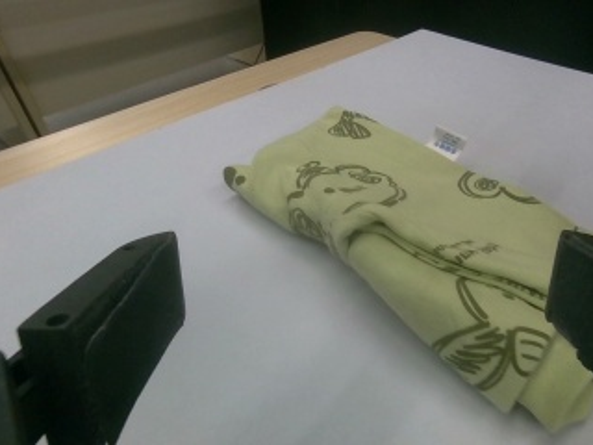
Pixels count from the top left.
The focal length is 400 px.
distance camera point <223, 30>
about 158.1 centimeters
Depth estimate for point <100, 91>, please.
about 136.2 centimeters
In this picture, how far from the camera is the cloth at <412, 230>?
about 18.3 centimeters
